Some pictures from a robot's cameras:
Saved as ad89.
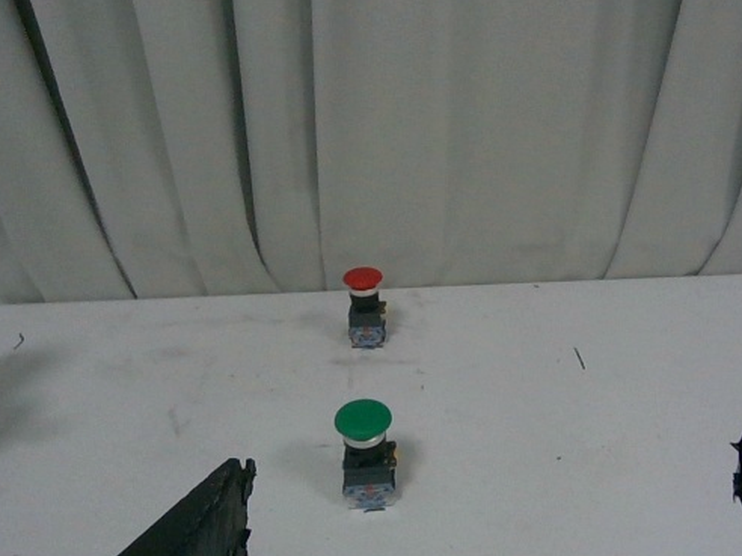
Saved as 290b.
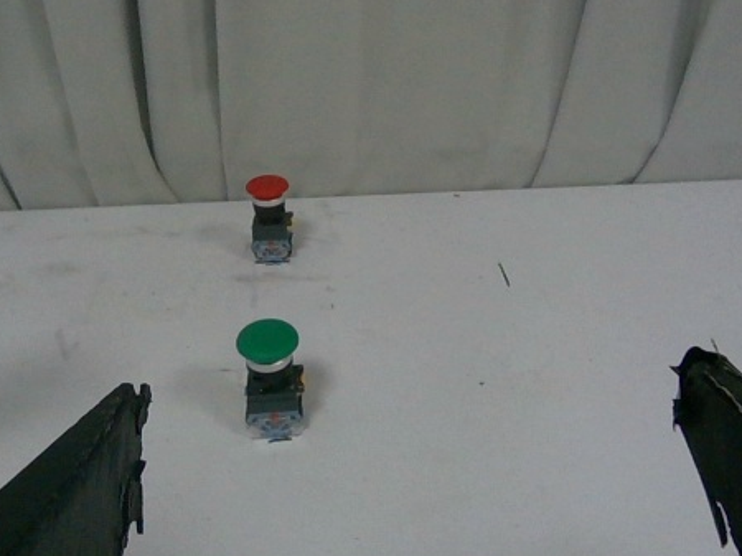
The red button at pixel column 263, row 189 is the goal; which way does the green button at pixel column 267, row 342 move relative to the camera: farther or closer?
farther
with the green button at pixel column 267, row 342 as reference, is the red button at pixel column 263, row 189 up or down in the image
up
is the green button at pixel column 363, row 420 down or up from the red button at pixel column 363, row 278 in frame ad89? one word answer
down
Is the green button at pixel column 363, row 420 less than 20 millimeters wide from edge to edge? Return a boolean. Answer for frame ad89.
False
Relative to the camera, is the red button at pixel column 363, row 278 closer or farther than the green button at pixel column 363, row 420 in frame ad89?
farther
